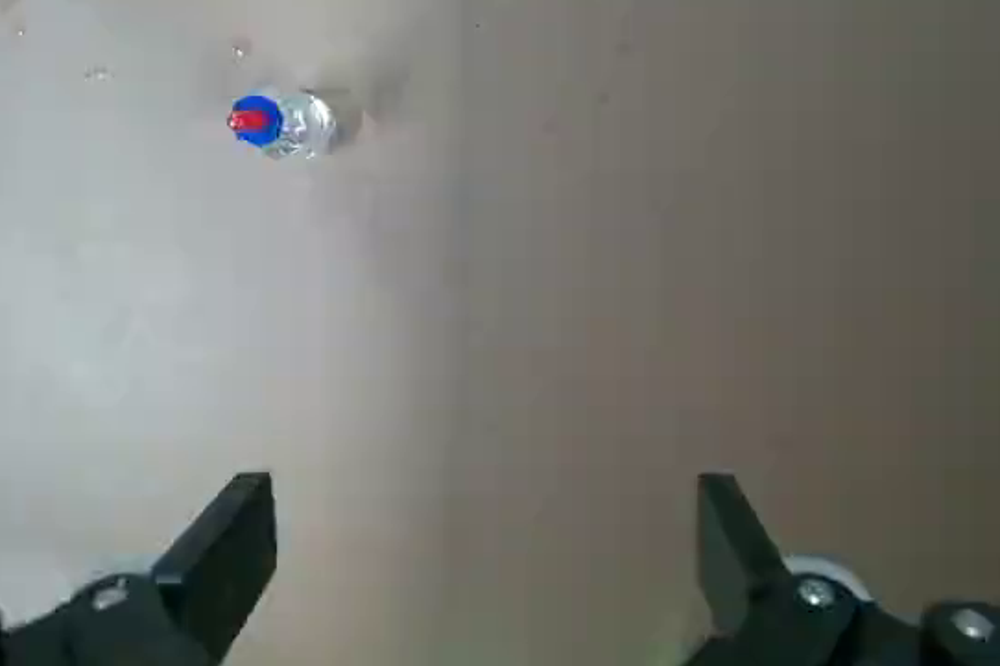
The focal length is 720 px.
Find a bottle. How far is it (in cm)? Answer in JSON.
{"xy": [309, 122], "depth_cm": 55.4}
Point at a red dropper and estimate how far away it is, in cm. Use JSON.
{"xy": [242, 118], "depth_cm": 49.7}
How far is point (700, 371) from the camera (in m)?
0.62
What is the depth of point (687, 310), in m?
0.61
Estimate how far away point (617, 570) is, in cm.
64.0
